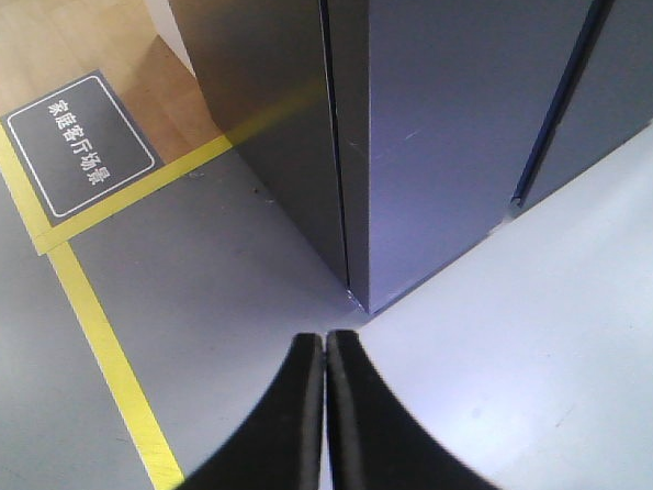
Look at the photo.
depth at the grey floor at (x=238, y=308) (centimetres): 116.7
the surface at (x=277, y=188) distance from lens (centimetres): 117.6
camera distance the surface at (x=207, y=80) minus the surface at (x=361, y=74) (centimetres): 62.1
depth of the surface at (x=155, y=46) (centimetres): 156.0
the surface at (x=82, y=302) distance from viewpoint (centimetres): 120.3
depth to the surface at (x=194, y=415) (centimetres): 107.2
the surface at (x=524, y=299) z distance from camera (centimetres): 110.6
